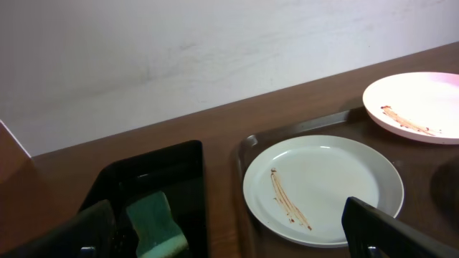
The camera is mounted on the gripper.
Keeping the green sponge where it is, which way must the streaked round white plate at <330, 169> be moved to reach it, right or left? left
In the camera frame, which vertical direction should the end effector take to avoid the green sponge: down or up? up
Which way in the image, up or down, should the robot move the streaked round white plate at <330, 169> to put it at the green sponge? down
